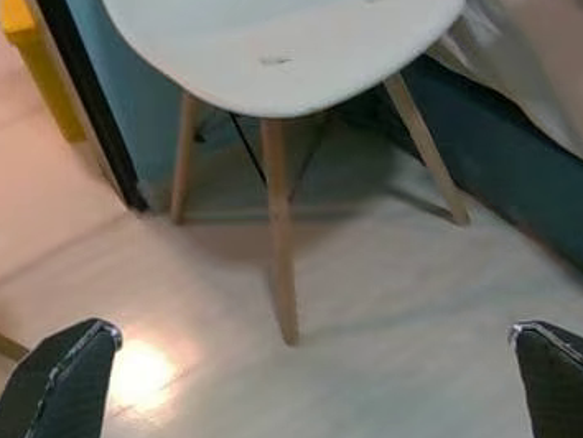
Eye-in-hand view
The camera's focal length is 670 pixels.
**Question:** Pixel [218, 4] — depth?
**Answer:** Roughly 892 millimetres.

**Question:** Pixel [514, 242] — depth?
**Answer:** Roughly 1028 millimetres.

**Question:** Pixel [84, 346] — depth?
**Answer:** Roughly 95 millimetres.

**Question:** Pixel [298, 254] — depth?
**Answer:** Roughly 1075 millimetres.

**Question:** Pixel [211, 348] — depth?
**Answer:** Roughly 973 millimetres.

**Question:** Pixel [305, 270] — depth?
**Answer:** Roughly 1049 millimetres.

